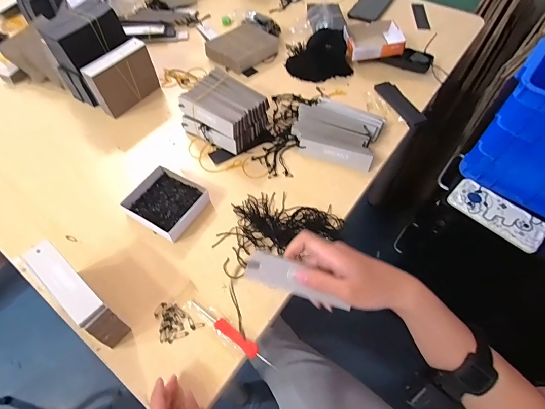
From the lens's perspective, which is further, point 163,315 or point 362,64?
point 362,64

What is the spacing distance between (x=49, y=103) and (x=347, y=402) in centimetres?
81.5

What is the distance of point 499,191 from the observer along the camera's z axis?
2.240ft

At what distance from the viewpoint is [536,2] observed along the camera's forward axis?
1.291m

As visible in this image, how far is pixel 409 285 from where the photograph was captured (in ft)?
1.162

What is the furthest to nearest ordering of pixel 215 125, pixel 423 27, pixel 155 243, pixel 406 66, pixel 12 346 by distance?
1. pixel 12 346
2. pixel 423 27
3. pixel 406 66
4. pixel 215 125
5. pixel 155 243

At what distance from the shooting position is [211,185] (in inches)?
21.72

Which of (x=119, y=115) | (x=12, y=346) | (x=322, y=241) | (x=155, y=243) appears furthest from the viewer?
(x=12, y=346)

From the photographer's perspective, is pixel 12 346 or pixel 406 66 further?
pixel 12 346

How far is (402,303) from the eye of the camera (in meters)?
0.342

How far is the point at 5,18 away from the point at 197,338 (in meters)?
0.988

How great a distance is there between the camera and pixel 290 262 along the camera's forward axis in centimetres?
35.0

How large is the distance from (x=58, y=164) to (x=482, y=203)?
795 mm

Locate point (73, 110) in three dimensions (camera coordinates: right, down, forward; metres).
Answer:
(-0.405, -0.190, 0.641)

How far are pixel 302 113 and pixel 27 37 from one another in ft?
1.899

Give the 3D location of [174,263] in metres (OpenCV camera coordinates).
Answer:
(-0.144, 0.086, 0.469)

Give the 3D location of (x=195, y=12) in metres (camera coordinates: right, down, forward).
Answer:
(-0.202, -0.499, 0.841)

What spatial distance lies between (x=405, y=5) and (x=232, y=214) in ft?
2.510

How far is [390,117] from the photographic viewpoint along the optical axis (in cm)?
64.2

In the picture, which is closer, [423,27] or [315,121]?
[315,121]

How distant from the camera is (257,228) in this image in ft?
1.647

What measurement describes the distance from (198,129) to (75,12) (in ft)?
1.021

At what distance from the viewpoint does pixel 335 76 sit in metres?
0.712
